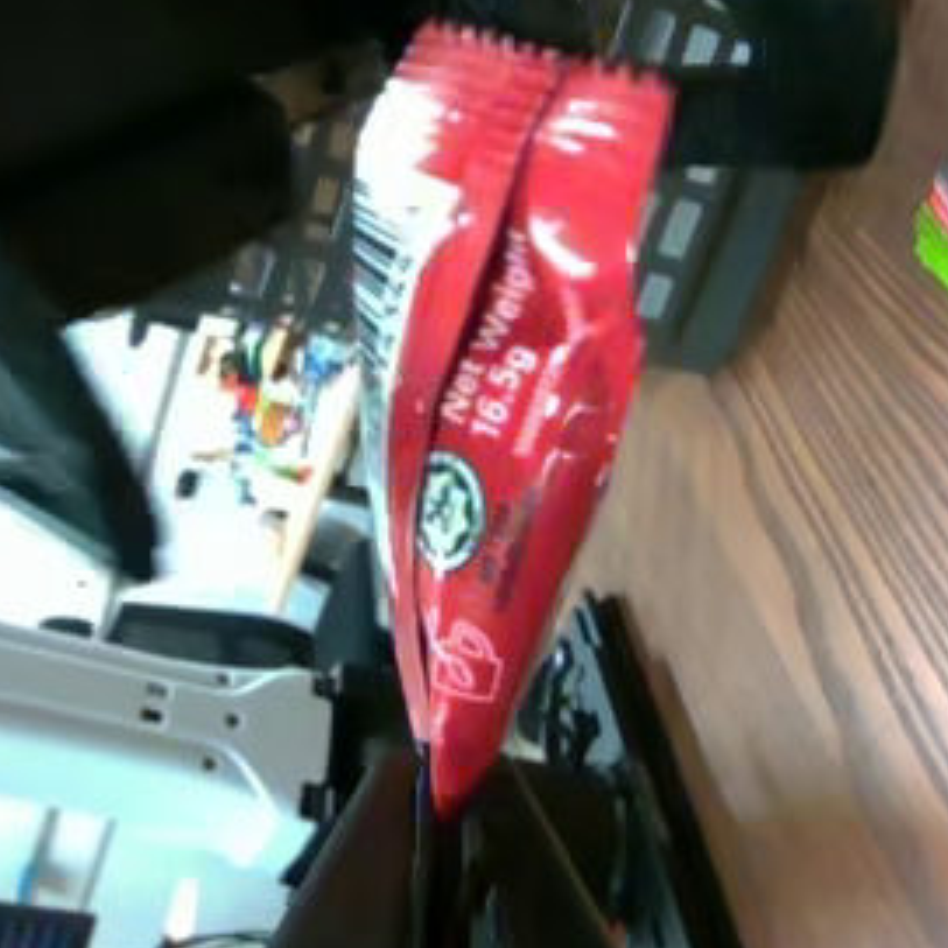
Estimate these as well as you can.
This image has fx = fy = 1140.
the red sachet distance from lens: 72 mm.
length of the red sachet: 52 mm.
